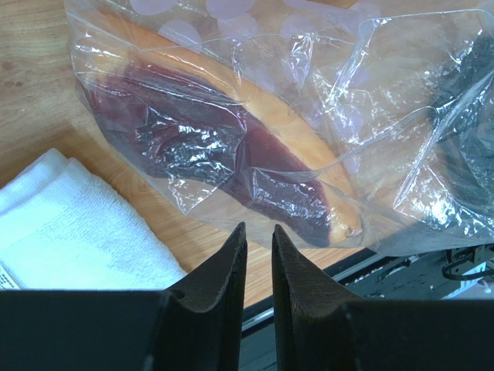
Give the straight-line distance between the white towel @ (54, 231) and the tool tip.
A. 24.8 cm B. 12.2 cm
B
